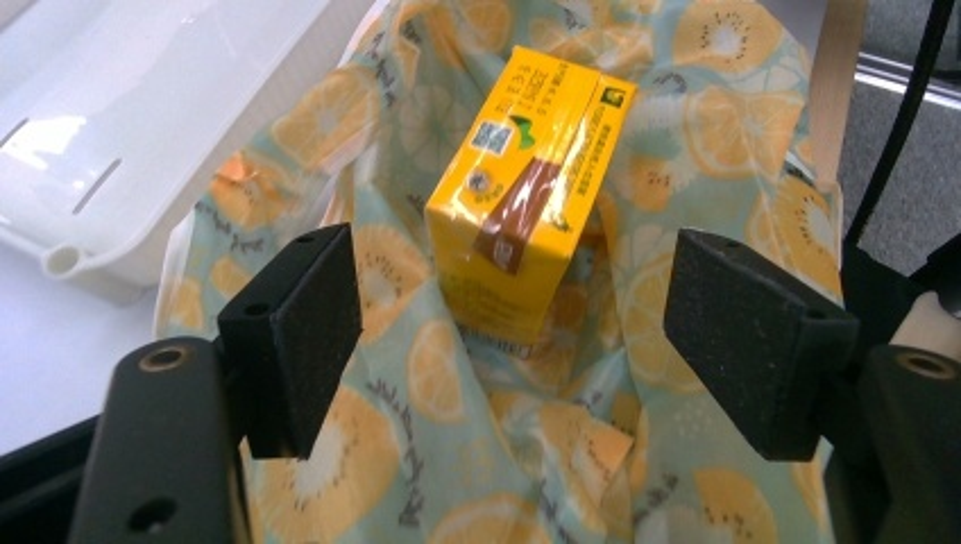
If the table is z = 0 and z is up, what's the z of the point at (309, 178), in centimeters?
approximately 4.6cm
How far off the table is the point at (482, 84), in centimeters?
approximately 5.8cm
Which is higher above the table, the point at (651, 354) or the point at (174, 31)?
the point at (651, 354)
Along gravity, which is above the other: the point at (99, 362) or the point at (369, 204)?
the point at (369, 204)
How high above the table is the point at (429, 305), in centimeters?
approximately 6.6cm
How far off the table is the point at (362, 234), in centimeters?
approximately 5.8cm
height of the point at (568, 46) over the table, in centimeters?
approximately 5.1cm
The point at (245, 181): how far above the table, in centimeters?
approximately 4.0cm
